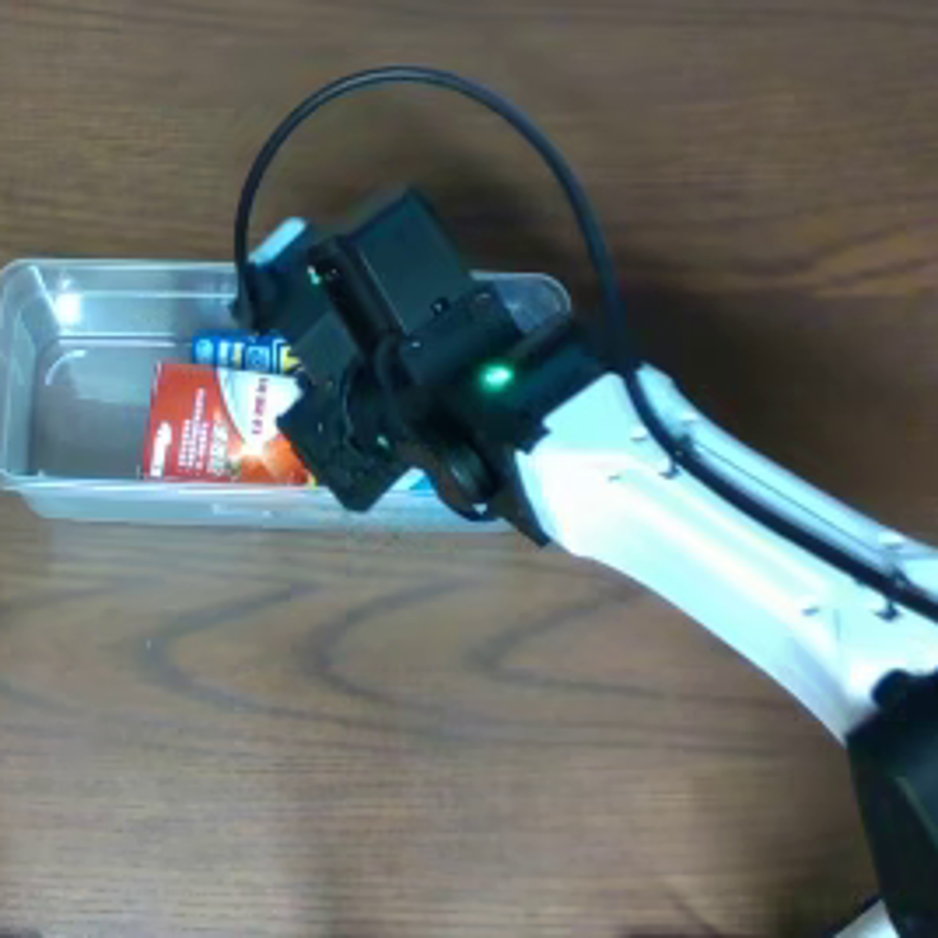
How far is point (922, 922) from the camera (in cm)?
48.1
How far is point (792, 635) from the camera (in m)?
0.497
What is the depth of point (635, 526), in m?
0.560
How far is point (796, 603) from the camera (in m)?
0.494
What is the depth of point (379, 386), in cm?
73.7
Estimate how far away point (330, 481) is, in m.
0.782
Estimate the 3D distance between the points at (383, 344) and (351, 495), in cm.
12.2
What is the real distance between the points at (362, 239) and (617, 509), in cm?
16.2
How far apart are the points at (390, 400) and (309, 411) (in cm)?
6.5
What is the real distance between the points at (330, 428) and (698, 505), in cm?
26.8
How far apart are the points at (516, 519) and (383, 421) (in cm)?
12.0
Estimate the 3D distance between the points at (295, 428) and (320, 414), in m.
0.014
